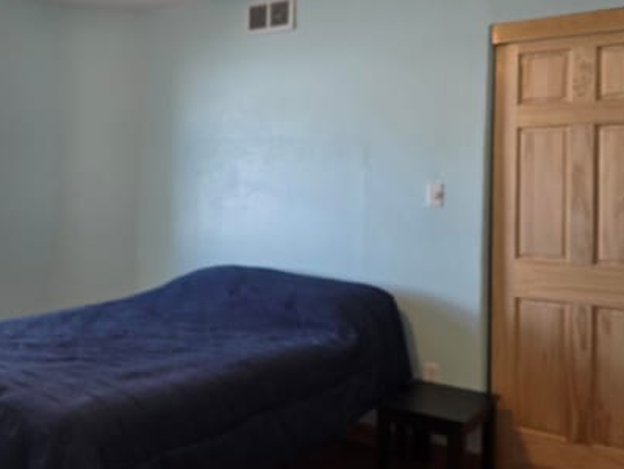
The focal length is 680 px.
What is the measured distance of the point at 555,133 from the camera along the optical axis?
3.07 metres

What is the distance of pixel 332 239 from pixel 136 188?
1517 millimetres

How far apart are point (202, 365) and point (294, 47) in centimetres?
196

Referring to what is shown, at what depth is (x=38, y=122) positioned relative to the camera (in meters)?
4.13

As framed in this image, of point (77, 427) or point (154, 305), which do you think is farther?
point (154, 305)

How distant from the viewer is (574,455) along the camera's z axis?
3097mm

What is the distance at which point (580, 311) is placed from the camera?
3.06m

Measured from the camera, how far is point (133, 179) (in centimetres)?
440

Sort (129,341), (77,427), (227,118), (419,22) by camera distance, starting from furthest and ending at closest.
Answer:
(227,118) → (419,22) → (129,341) → (77,427)

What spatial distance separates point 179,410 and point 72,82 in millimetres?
2824

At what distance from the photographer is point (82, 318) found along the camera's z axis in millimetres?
3128

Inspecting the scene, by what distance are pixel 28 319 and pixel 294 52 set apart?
6.39ft

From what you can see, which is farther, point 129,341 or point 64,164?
point 64,164

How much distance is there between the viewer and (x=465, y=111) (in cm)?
322

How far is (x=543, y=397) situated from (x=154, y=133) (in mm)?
2727

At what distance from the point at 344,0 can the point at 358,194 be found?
1029 mm

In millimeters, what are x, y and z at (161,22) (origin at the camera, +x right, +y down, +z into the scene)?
(-965, -1361, 4228)

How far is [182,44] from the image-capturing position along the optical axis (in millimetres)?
4148

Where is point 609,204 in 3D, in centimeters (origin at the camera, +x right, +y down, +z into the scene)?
(127, -13, 298)

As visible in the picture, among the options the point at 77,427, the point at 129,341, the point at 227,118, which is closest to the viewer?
the point at 77,427

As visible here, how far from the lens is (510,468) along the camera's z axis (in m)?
3.23

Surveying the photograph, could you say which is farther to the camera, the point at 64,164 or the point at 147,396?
the point at 64,164

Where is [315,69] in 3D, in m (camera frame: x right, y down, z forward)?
(0.02, -0.90, 3.63)
